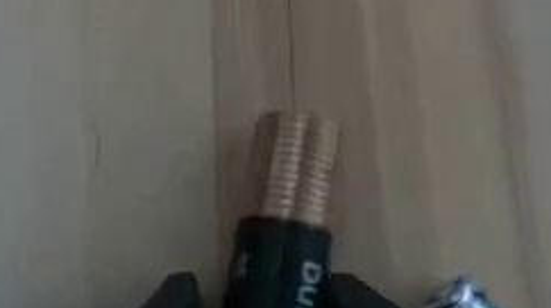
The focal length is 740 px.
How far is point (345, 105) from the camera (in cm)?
11.7
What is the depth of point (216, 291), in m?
0.11
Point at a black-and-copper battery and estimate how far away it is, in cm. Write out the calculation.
Pixel: (264, 295)
Edge pixels: (227, 279), (318, 295)
Size in pixels = √((318 − 227)² + (295 − 279)²) = 92 px
Physical size ≈ 1.3 cm
Distance from the camera = focal length × physical size / size in pixels = 740 × 1.3 / 92 = 10.5 cm
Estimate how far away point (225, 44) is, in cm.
11.8
